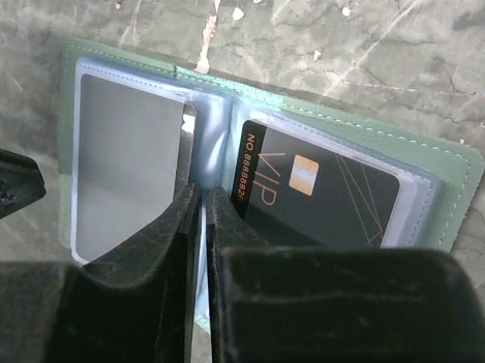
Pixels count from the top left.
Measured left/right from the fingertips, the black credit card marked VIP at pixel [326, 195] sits 3.7 cm to the right.
